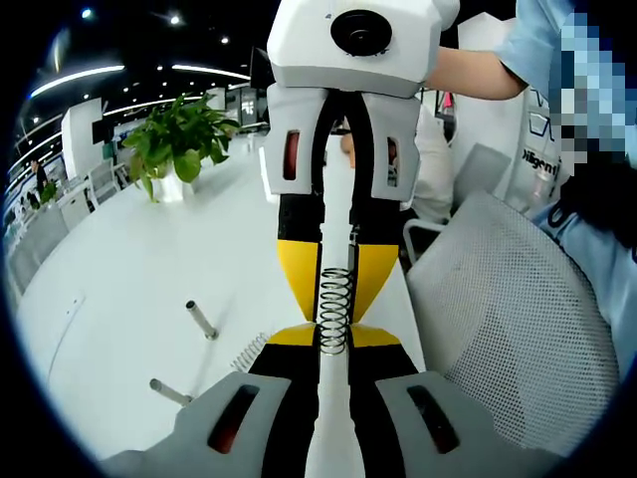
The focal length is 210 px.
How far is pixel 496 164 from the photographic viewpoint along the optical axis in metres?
0.66

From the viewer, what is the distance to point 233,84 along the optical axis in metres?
4.44

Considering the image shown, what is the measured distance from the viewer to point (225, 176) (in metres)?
0.67

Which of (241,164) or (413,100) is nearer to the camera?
(413,100)

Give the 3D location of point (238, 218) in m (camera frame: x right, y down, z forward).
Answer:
(-0.189, -0.032, 0.420)

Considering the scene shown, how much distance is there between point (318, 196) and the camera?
0.10 meters

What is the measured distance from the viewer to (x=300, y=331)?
100mm

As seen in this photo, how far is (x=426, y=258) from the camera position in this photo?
26.5cm

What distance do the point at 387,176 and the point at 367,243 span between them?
35mm

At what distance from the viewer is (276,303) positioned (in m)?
0.25

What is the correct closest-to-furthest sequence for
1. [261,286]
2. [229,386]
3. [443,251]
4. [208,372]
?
[229,386], [208,372], [443,251], [261,286]

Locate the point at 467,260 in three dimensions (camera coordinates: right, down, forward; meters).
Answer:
(0.156, 0.030, 0.196)

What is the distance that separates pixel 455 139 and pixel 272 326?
2542 mm

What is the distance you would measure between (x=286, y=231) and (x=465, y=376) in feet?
0.73

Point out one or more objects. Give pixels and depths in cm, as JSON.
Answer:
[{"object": "metal pin", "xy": [203, 320], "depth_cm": 17.9}, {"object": "loose spring", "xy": [249, 351], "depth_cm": 18.8}]

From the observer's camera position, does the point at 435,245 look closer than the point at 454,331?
No

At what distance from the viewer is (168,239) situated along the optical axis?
35.0 centimetres

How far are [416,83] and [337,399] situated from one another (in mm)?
240
